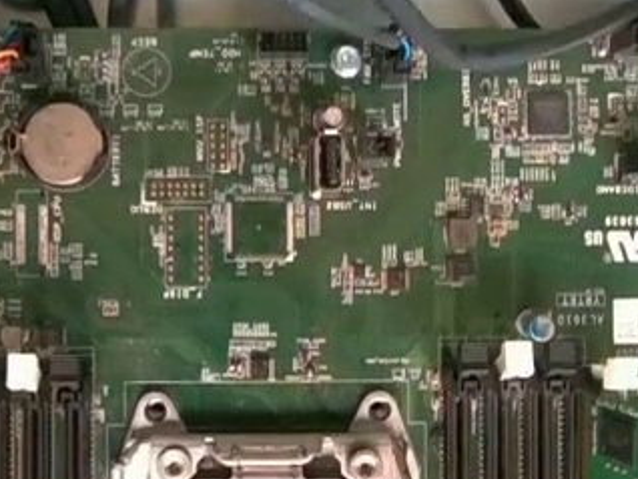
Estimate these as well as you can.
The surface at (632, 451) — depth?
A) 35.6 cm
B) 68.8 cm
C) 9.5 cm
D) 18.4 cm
D)
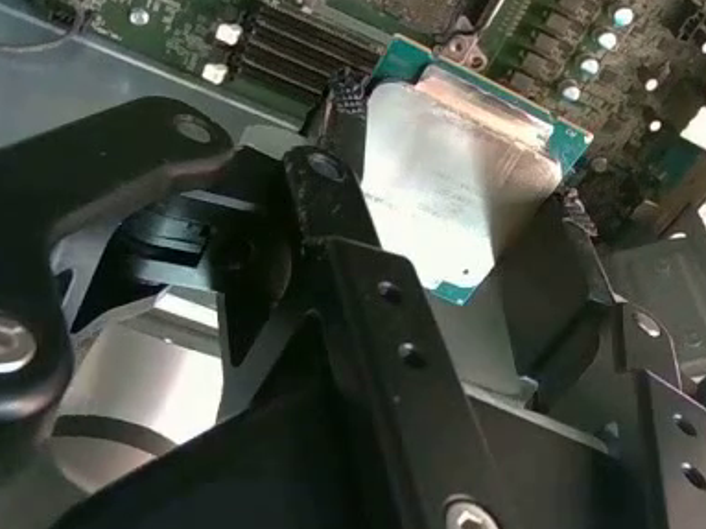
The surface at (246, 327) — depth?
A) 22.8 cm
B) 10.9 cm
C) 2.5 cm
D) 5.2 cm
B)
